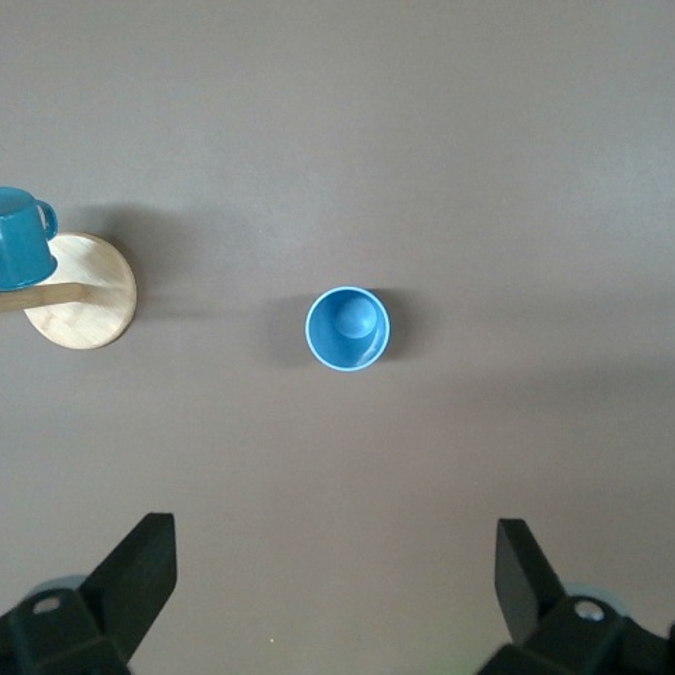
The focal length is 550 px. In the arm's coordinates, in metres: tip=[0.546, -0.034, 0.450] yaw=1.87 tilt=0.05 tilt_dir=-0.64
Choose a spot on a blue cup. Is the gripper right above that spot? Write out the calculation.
Blue cup: at (3, 225)
Spot straight below the gripper: (376, 358)
Offset right in the image ≈ -0.309 m
Offset up in the image ≈ 0.134 m
Image right, in the arm's axes = (cos(yaw), sin(yaw)) = (cos(1.87), sin(1.87)) = (-0.295, 0.956)
Image up, in the arm's axes = (-sin(yaw), cos(yaw)) = (-0.956, -0.295)
Move = offset right × image right + offset up × image up = -0.309 × (-0.295, 0.956) + 0.134 × (-0.956, -0.295) = (-0.037, -0.335) m
New position = tip + move = (0.546, -0.034) + (-0.037, -0.335) = (0.509, -0.369) m
Distance to move = √((-0.037)² + (-0.335)²) = 0.337 m
Lined up (within 0.02 m)? 0.337 ≥ 0.02, so no
